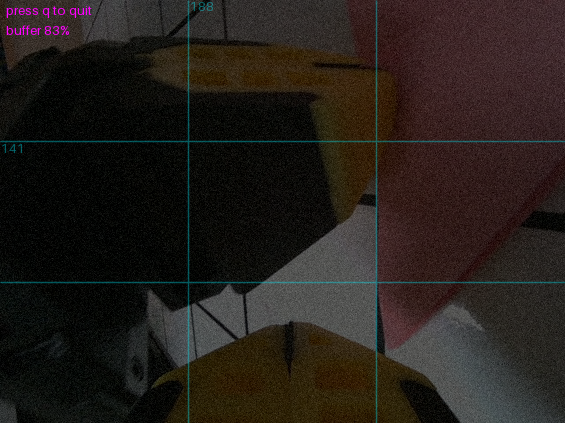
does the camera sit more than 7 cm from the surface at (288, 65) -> yes
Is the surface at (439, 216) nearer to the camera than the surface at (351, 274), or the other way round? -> Looks like the surface at (439, 216).
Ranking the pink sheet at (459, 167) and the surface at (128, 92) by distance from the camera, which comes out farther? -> Probably the pink sheet at (459, 167).
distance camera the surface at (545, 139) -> It's 7.3 cm away.
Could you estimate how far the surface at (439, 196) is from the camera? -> Looks like 9.4 cm.
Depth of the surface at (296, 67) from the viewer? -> 9.0 cm, roughly.
